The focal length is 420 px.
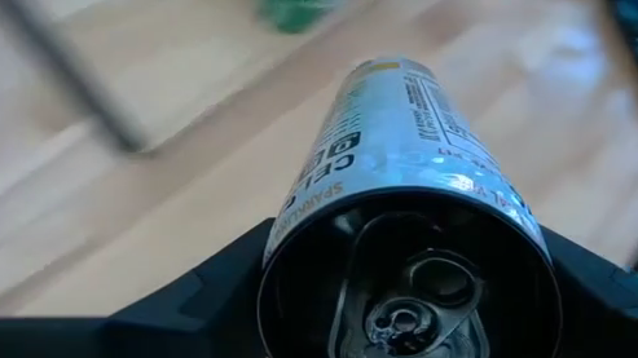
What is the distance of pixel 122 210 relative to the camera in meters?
0.362

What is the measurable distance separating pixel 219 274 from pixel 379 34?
16.31 inches

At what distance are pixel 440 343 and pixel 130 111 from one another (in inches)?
12.09

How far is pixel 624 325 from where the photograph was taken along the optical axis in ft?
0.181

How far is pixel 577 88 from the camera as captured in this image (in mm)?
547

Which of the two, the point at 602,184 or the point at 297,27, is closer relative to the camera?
the point at 297,27

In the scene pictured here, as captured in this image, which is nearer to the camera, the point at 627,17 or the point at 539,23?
the point at 539,23

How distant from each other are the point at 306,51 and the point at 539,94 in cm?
31.7

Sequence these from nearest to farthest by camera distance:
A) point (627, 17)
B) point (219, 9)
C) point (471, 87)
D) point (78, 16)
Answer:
point (78, 16)
point (219, 9)
point (471, 87)
point (627, 17)

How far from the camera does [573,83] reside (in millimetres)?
545

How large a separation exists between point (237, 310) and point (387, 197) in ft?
0.103

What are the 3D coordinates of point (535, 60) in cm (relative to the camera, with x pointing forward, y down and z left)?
(52.0, -15.4, -27.9)

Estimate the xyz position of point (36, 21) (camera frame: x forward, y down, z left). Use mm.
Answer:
(299, -112, 199)

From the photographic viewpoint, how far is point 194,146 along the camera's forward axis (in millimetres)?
379

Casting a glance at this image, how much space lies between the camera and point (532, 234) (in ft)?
0.227

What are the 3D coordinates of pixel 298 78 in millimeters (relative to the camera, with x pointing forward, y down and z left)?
(410, -99, 20)

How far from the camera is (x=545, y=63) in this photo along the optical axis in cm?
52.6

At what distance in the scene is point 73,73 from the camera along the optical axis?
0.343m

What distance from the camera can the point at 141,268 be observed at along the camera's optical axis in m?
0.368

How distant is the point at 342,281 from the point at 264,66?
0.307 meters

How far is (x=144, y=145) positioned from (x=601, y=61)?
1.965ft

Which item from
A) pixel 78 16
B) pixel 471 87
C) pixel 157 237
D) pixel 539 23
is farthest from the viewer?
pixel 539 23

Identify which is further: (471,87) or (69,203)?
(471,87)
